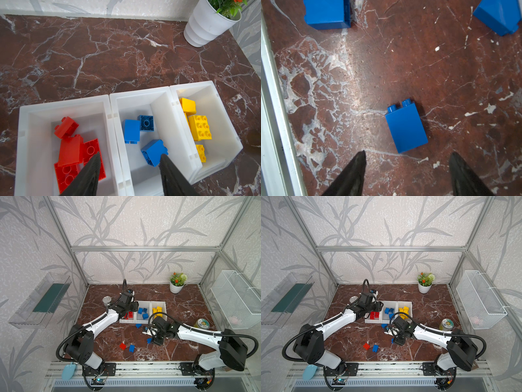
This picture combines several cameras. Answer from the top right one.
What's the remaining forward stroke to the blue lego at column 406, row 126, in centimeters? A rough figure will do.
Still 4 centimeters.
